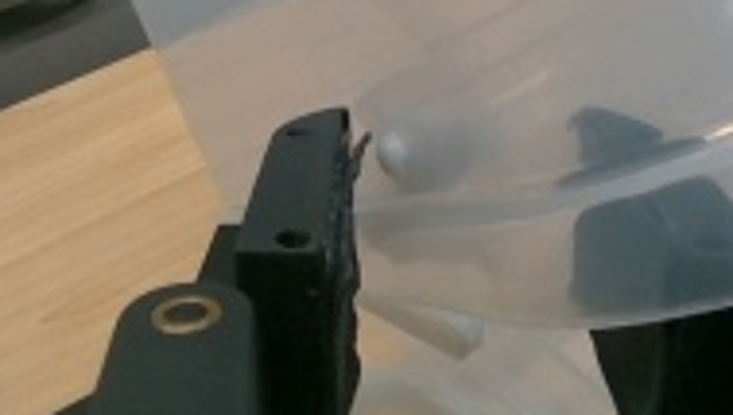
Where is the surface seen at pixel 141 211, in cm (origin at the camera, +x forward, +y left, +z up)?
(40.7, 10.7, -0.1)

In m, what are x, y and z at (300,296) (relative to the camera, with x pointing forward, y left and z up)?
(0.078, 0.006, -0.008)

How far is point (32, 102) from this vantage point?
0.493 m

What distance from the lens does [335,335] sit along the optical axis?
0.269ft

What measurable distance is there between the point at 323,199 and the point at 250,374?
2.5 centimetres

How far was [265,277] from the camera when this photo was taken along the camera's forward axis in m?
0.078

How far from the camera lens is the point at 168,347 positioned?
0.069 metres

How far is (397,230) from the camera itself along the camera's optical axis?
10.8 centimetres

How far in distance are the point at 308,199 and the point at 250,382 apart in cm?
2.6

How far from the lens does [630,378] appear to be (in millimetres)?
92

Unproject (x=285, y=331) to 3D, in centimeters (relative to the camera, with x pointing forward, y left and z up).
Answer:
(7.9, 0.7, -1.1)

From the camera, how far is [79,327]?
35.6cm

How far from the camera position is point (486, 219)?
0.091m

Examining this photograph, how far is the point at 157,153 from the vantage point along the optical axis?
1.443 ft
